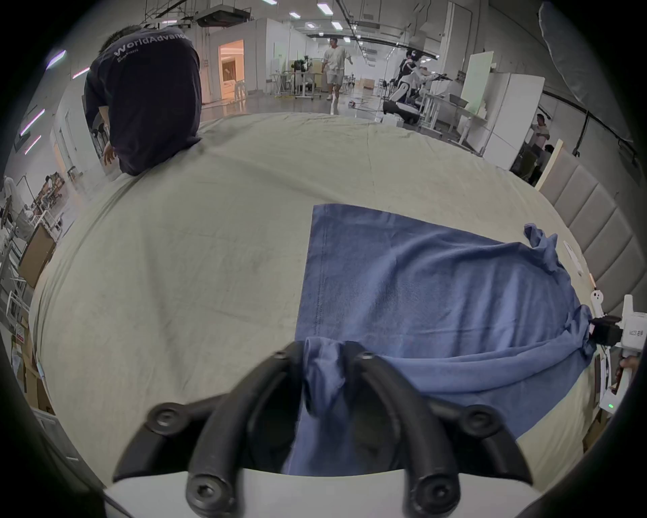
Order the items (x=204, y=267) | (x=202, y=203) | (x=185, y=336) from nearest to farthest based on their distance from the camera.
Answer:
(x=185, y=336)
(x=204, y=267)
(x=202, y=203)

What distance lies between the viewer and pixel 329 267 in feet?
0.63

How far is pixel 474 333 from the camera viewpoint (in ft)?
0.51

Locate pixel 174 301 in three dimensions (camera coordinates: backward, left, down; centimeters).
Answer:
(-15.5, 15.4, 4.3)

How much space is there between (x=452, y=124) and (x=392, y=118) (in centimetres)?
252.3

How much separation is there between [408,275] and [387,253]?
0.114ft

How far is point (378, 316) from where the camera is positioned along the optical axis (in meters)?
0.16

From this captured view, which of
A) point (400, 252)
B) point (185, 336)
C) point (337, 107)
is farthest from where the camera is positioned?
point (337, 107)

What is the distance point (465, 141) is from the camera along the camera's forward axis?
2.77 m

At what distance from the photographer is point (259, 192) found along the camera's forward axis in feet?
0.88

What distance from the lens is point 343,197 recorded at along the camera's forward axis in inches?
10.56

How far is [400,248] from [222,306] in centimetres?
20.1

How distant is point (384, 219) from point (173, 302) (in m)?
0.27

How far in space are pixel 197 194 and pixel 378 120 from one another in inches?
133.91

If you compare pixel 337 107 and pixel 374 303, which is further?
pixel 337 107

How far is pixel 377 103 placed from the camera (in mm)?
3684

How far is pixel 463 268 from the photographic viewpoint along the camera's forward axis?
0.20 m

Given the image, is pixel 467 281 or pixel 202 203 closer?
pixel 467 281

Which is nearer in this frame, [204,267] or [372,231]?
[204,267]

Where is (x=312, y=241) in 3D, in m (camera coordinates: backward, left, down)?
(-0.211, 0.013, -0.020)

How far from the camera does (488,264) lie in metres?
0.21

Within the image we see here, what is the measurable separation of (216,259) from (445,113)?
225.44 inches

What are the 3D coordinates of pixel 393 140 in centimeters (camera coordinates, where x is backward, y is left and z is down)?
(-48.9, -21.3, -36.5)
